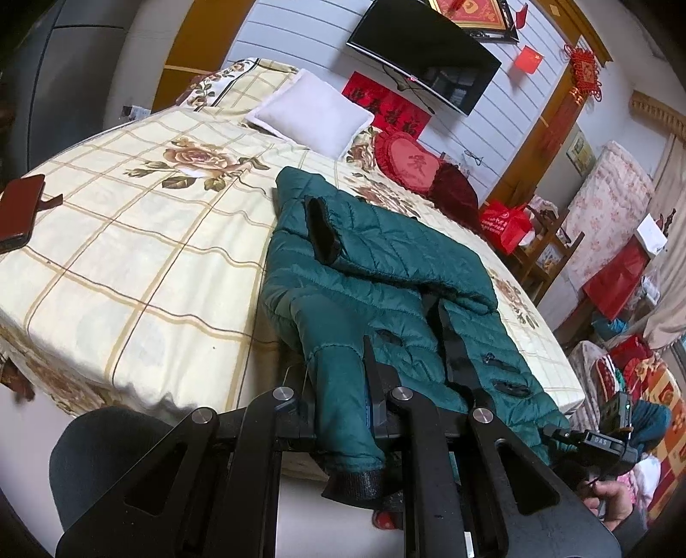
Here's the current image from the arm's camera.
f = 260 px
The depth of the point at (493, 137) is 49.1 inches.
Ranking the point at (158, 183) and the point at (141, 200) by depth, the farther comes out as the point at (158, 183).
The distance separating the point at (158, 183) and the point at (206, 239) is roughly 6.2 inches.
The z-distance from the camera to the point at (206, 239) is 11.1 inches.
